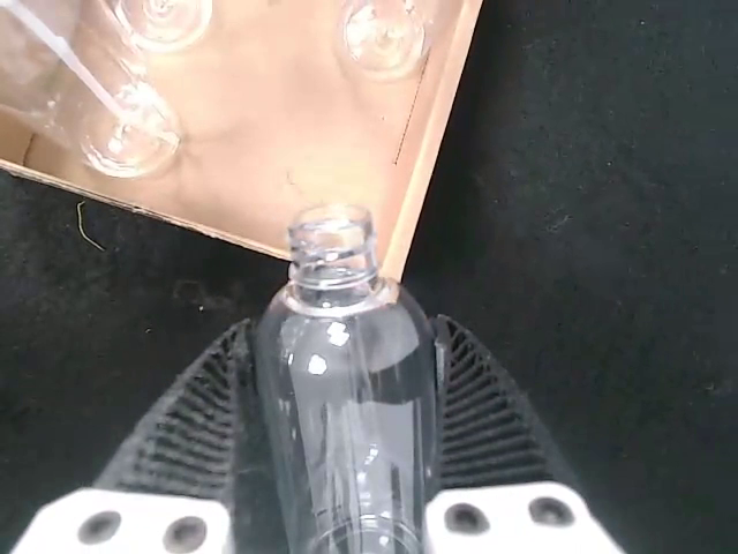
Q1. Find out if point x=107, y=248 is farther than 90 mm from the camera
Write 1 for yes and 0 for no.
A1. 1

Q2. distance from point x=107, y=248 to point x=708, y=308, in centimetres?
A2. ~25.3 cm

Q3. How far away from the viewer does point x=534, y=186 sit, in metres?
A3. 0.225 m or so.

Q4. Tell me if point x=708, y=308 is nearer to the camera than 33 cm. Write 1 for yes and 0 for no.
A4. 1

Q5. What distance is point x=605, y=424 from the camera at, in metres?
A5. Approximately 0.221 m.

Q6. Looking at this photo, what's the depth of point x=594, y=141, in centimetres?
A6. The camera is 22.8 cm from point x=594, y=141.

